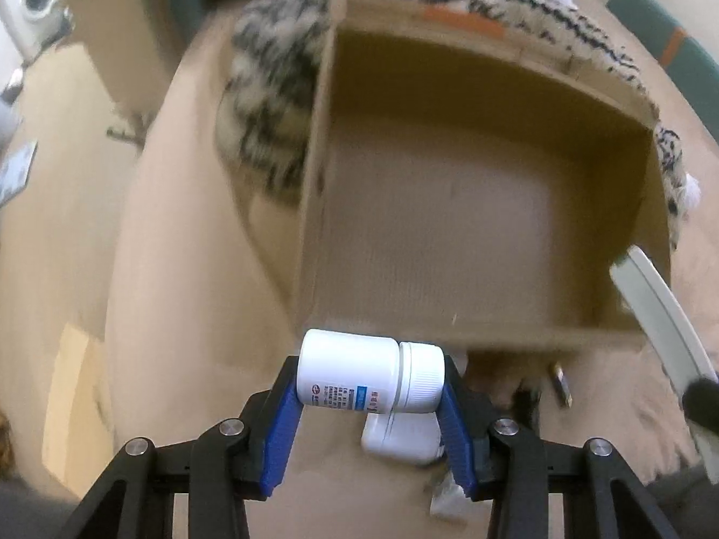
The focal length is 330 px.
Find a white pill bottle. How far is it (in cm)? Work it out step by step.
Location: (343, 370)
Edge pixels: (297, 365), (443, 383)
Size in pixels = sqrt((443 - 297)^2 + (383 - 365)^2) = 147 px
Real size: about 4.5 cm
Distance from the camera = focal length * real size / size in pixels = 330 * 4.5 / 147 = 10.1 cm
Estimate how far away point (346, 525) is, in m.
0.195
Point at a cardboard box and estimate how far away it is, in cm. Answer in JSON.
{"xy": [480, 173], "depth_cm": 27.7}
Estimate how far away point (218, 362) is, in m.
0.222
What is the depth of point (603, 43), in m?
0.321
